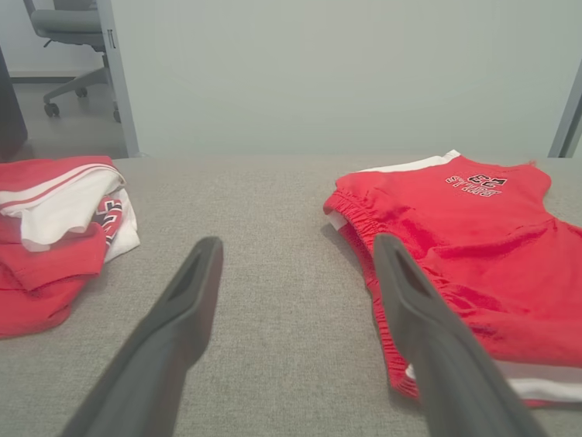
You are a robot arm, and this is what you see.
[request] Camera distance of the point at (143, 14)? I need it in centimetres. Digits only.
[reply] 75.5
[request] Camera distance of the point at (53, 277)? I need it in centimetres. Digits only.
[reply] 28.6
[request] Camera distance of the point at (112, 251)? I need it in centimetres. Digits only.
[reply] 33.4
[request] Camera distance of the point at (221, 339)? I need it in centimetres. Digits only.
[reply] 26.2
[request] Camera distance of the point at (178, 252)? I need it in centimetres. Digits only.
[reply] 34.0
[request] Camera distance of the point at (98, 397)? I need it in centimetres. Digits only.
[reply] 6.2
